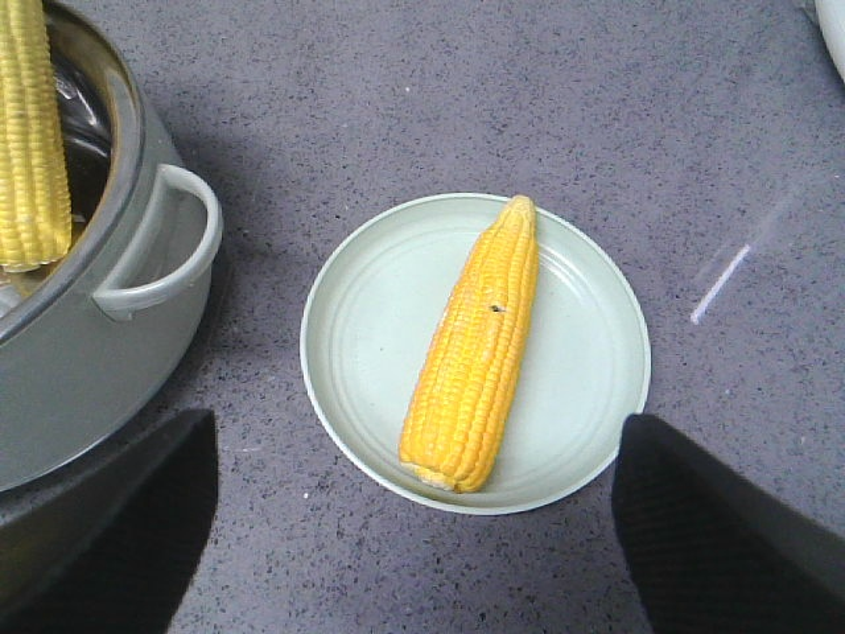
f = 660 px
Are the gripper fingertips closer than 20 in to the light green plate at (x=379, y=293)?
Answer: yes
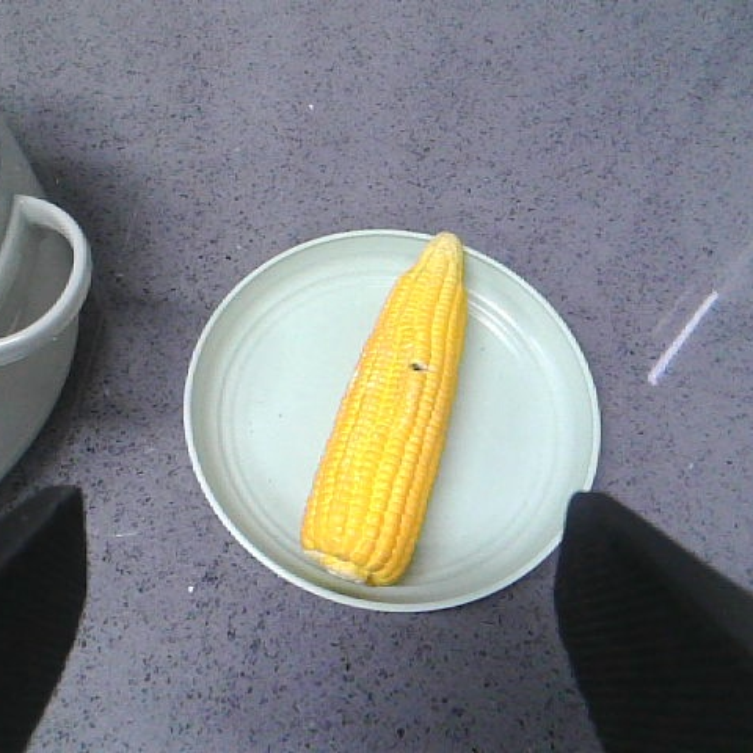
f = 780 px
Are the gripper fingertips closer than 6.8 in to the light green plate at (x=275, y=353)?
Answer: no
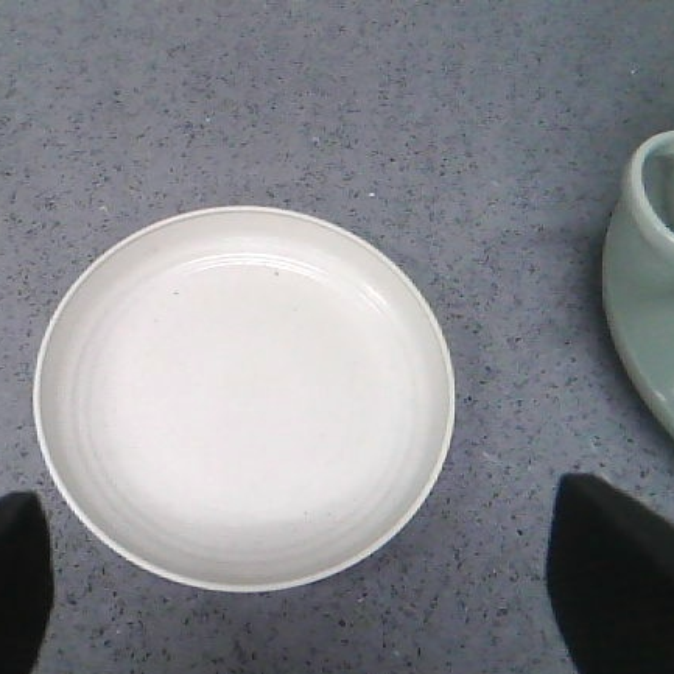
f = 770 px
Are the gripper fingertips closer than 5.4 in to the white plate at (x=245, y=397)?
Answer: no
